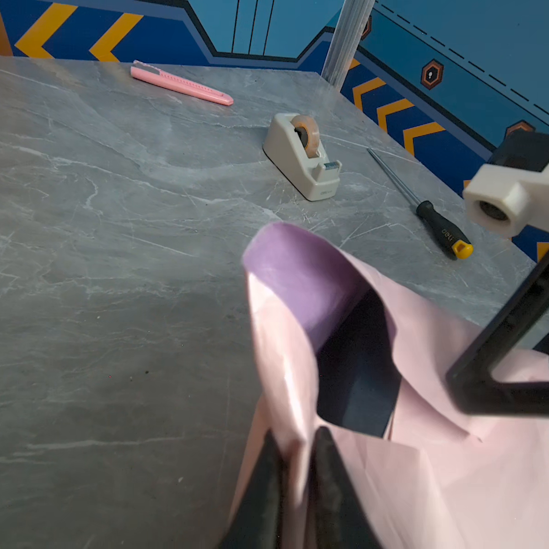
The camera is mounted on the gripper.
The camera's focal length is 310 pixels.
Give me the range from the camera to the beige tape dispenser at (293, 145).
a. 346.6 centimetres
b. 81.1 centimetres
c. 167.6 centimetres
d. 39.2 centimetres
d.
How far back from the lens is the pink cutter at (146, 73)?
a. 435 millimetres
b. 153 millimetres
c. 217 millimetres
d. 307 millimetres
a.
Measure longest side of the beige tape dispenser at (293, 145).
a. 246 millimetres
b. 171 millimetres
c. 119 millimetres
c.
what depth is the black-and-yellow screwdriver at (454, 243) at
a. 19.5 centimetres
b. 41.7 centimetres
b.
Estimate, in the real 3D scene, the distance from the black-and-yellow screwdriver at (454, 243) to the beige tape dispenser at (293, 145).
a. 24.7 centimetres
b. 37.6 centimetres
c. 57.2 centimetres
a.
